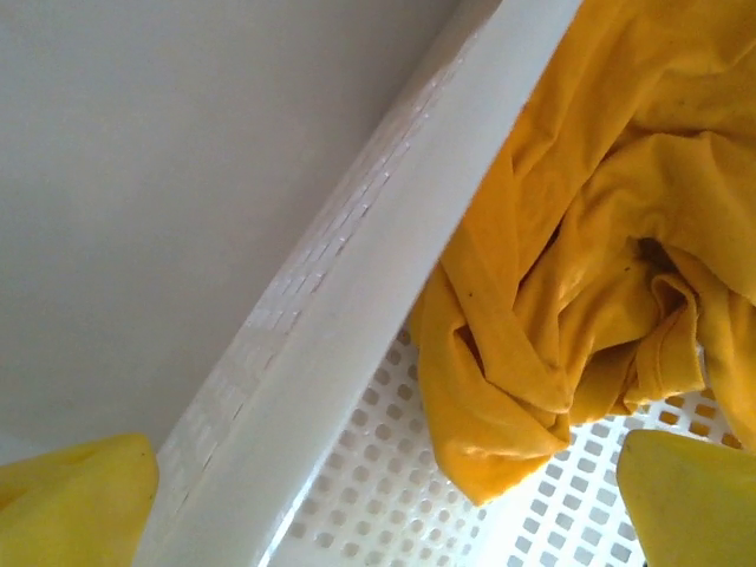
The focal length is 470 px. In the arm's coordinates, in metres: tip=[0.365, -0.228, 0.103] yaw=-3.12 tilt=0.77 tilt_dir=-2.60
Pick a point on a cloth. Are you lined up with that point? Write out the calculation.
Cloth: at (599, 256)
Going straight down, the gripper lands at: (230, 371)
Offset right in the image ≈ 0.148 m
Offset up in the image ≈ 0.034 m
Image right, in the arm's axes = (cos(yaw), sin(yaw)) = (cos(-3.12), sin(-3.12)) = (-1.000, -0.022)
Image up, in the arm's axes = (-sin(yaw), cos(yaw)) = (0.022, -1.000)
Move = offset right × image right + offset up × image up = 0.148 × (-1.000, -0.022) + 0.034 × (0.022, -1.000) = (-0.147, -0.037) m
Target = tip + move = (0.365, -0.228) + (-0.147, -0.037) = (0.218, -0.265) m
Distance to move = √((-0.147)² + (-0.037)²) = 0.152 m
Lined up (within 0.02 m)? 0.152 ≥ 0.02, so no
